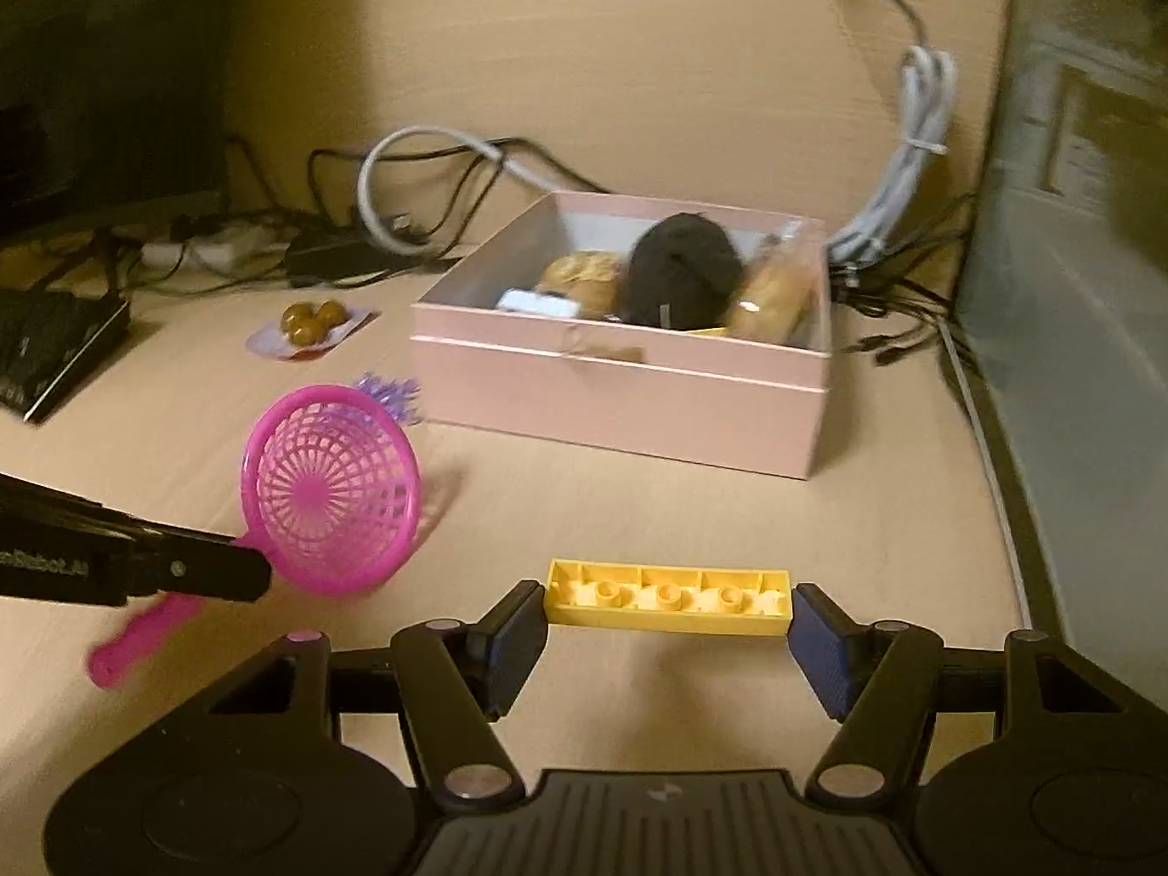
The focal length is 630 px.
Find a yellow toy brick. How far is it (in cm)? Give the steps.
Location: (588, 594)
Endpoints: (666, 631), (669, 567)
Apparent size = sqrt((669 - 666)^2 + (631 - 567)^2) = 64 px
Physical size ≈ 1.5 cm
Distance = focal length * physical size / apparent size = 630 * 1.5 / 64 = 14.8 cm
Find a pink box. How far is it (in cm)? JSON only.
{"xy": [598, 383], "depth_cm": 28.0}
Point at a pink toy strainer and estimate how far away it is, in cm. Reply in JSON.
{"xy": [328, 467], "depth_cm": 21.9}
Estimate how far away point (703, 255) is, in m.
0.344
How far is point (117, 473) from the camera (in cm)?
27.3
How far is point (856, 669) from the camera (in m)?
0.095
